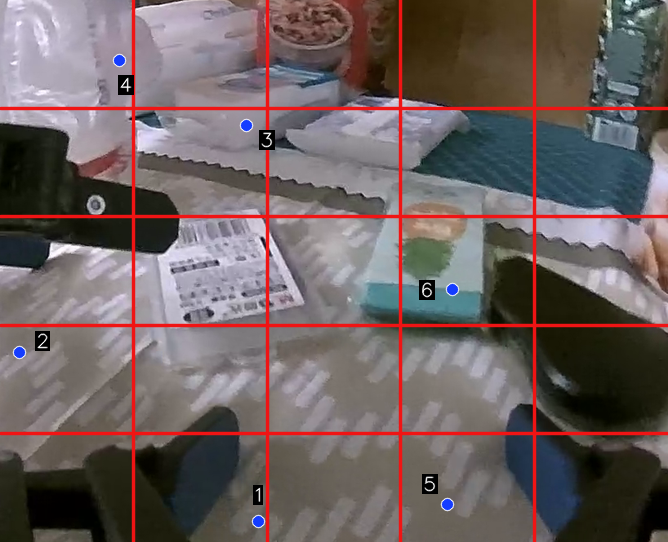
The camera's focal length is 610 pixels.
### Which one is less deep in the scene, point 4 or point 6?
point 6

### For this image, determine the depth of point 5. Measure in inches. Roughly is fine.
5

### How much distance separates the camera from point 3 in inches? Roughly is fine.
13

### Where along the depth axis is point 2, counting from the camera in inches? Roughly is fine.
7

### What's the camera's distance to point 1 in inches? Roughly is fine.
5

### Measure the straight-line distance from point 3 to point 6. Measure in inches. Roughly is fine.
7

